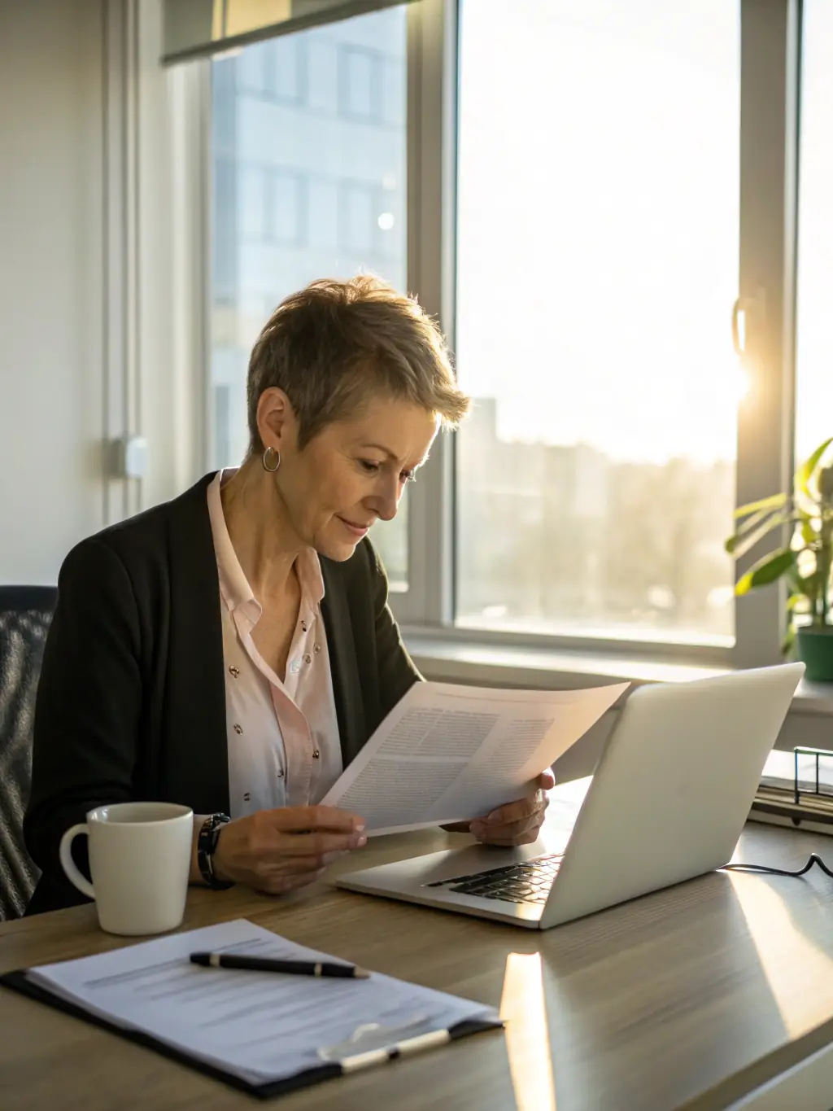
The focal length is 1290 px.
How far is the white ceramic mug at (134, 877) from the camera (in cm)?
101.1
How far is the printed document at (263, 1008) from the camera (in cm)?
86.0
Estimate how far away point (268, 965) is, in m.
0.922
